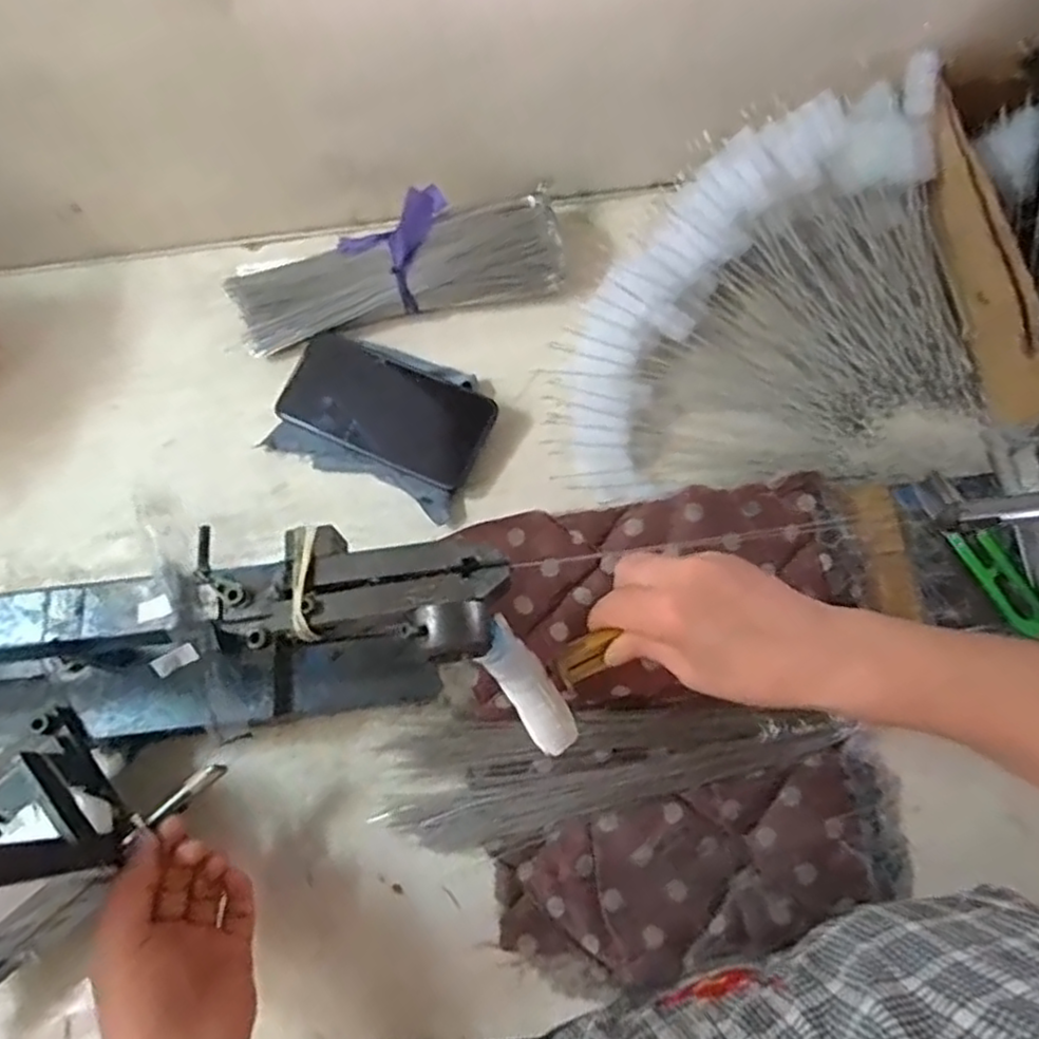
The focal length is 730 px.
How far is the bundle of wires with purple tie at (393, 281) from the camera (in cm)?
56.4
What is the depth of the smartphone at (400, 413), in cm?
55.2
